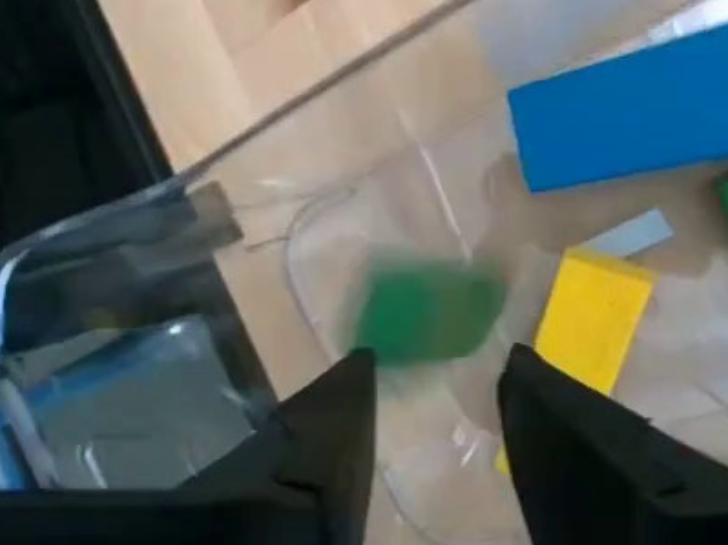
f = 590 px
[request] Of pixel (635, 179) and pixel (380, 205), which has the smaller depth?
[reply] pixel (635, 179)
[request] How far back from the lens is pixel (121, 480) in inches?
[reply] 6.5
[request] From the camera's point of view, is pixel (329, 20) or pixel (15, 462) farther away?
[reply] pixel (15, 462)
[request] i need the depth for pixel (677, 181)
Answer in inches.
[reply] 6.4
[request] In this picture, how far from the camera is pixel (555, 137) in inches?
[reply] 6.1
